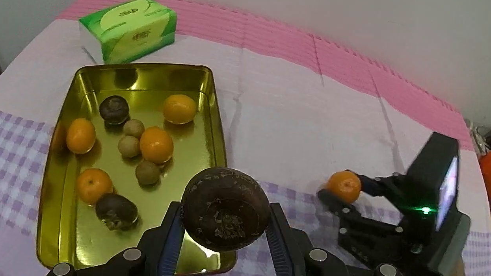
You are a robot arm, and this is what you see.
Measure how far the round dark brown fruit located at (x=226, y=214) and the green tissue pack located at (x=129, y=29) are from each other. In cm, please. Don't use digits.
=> thirty-one centimetres
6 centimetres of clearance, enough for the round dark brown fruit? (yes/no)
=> yes
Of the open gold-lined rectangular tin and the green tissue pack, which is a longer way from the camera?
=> the green tissue pack
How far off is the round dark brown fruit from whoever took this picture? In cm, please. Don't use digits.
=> ten centimetres
